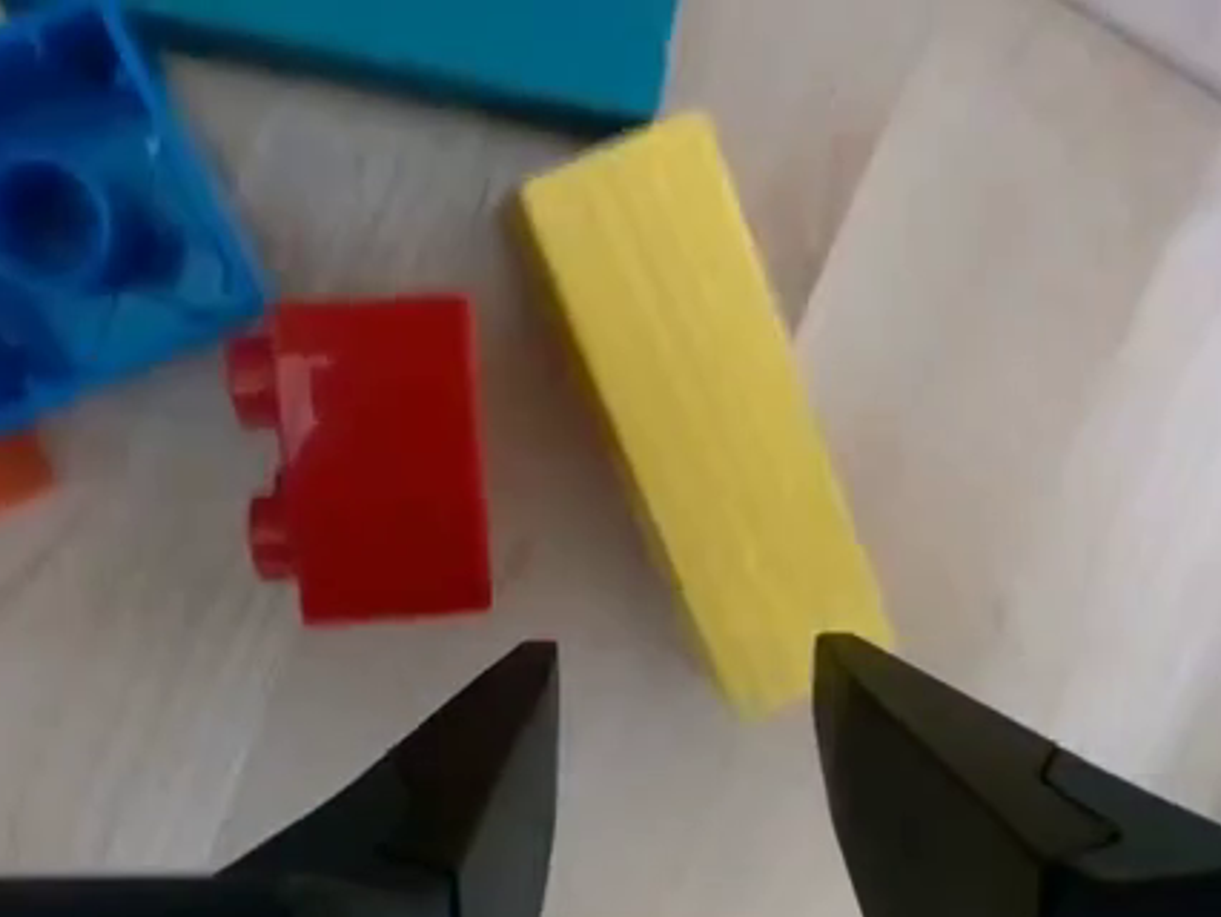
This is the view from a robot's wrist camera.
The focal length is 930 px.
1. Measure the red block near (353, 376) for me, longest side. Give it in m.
Looks like 0.031 m.
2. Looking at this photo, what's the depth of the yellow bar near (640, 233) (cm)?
Depth: 10.5 cm.
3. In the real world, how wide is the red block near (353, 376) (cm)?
Probably around 1.9 cm.
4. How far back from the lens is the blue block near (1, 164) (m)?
Depth: 0.085 m.
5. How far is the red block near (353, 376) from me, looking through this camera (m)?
Its depth is about 0.087 m.
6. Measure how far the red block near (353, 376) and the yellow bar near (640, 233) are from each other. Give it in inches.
1.5 in
